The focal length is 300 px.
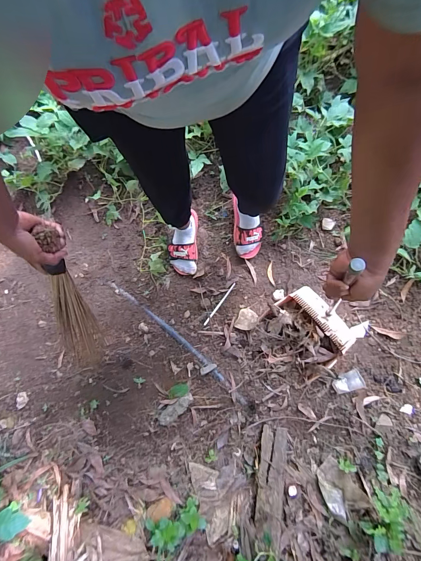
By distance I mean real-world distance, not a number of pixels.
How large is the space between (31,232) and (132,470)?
905 mm

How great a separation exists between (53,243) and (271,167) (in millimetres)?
454

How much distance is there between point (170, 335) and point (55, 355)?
1.571ft

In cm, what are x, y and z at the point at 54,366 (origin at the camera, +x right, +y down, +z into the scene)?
(-62.2, 34.2, 119.6)

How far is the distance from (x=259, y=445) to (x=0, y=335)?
1.112m

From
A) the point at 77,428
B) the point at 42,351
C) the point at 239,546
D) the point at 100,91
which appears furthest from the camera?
the point at 42,351

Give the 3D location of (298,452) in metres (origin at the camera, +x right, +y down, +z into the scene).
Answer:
(0.299, 0.581, 1.017)

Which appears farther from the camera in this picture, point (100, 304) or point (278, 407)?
point (100, 304)

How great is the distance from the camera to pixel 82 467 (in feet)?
3.470

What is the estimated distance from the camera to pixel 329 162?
3.961 ft

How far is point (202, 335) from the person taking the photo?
113.8 centimetres

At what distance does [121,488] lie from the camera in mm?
1024

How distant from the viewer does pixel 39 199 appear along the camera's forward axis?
1.259 m

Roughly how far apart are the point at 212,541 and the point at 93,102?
1224mm

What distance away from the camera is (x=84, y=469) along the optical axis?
105.6cm

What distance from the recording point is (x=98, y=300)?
122.9 centimetres

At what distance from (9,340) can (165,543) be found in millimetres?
945

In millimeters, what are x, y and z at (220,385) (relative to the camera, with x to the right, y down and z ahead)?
(35, 380, 1086)

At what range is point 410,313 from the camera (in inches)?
41.34

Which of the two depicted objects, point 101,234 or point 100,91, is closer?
point 100,91

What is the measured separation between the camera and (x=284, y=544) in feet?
3.098

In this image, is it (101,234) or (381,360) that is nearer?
(381,360)

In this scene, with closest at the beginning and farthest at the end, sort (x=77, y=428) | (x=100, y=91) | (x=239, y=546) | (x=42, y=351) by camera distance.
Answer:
1. (x=100, y=91)
2. (x=239, y=546)
3. (x=77, y=428)
4. (x=42, y=351)
